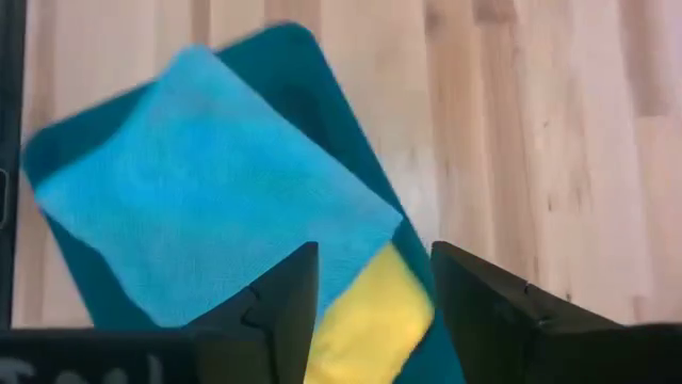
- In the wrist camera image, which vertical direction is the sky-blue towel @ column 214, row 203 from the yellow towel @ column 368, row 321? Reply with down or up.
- up
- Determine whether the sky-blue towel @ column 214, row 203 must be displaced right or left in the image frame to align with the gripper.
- right
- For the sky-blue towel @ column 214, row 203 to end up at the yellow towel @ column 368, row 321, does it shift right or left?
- right
